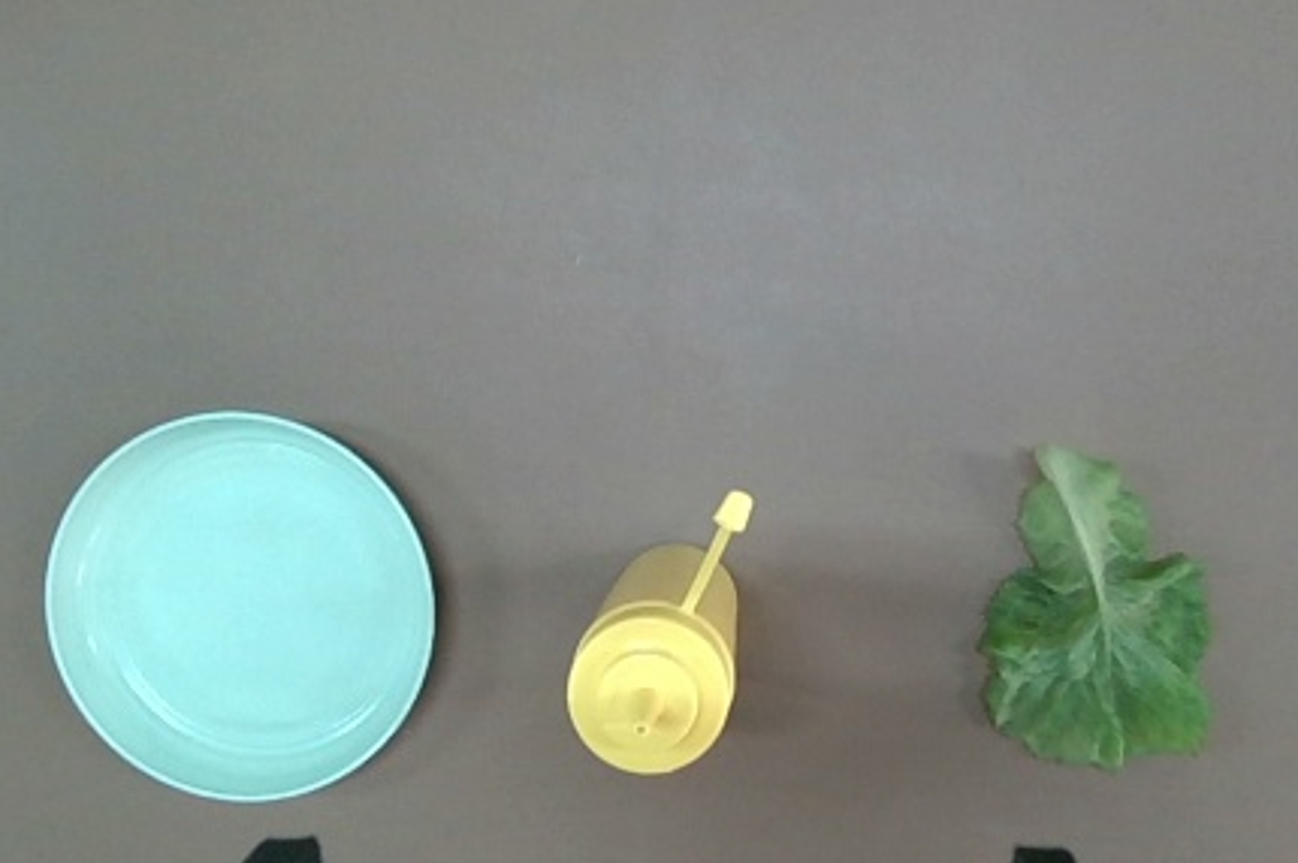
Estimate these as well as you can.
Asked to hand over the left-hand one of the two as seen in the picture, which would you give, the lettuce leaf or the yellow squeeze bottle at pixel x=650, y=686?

The yellow squeeze bottle.

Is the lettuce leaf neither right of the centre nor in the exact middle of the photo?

No.

